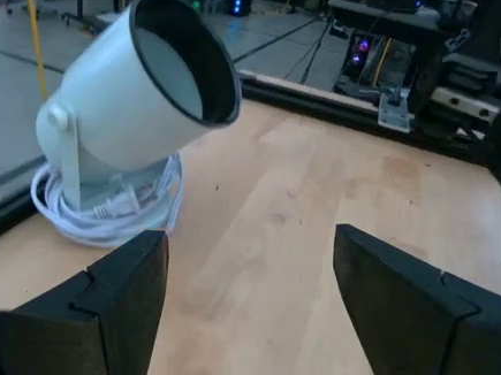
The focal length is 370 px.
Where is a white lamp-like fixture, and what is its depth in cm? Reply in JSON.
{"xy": [146, 93], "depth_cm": 23.2}
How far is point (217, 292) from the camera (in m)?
0.29
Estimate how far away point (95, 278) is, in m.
0.07
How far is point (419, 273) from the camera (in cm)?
7.4
